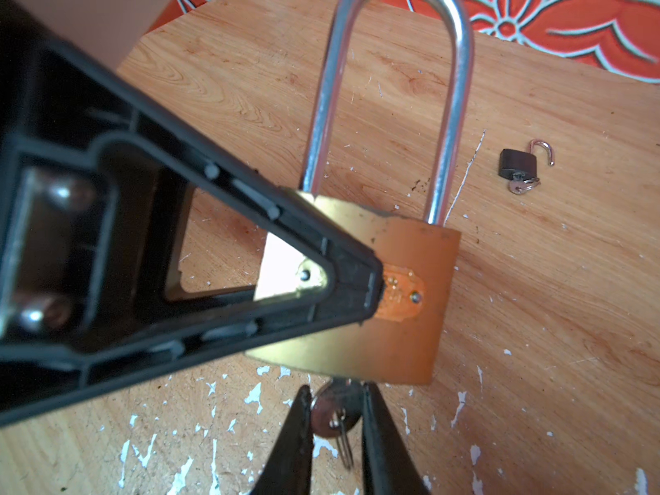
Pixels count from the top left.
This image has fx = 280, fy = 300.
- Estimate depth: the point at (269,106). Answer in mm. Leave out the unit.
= 348
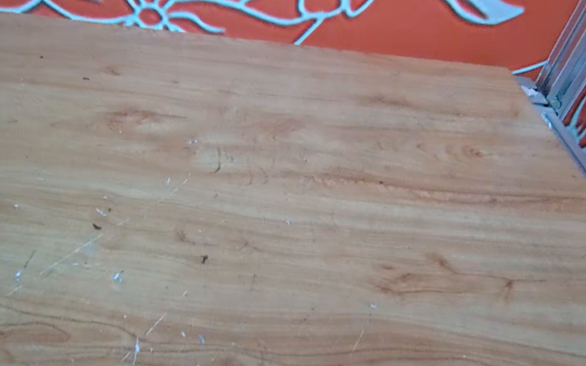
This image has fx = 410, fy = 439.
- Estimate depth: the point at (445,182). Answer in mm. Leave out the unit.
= 308
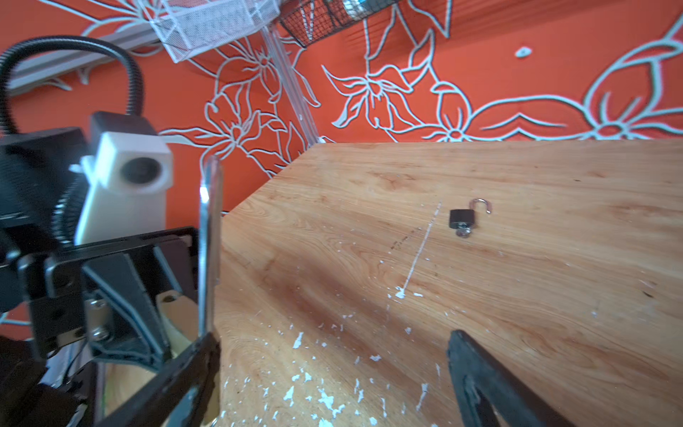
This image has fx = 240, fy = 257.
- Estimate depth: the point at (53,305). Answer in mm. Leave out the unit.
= 145
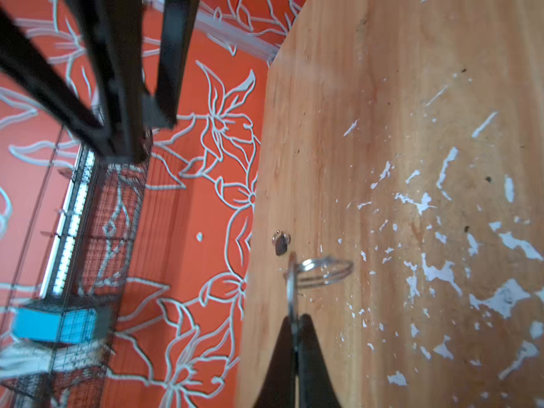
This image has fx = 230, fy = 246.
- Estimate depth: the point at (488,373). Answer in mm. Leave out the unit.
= 131
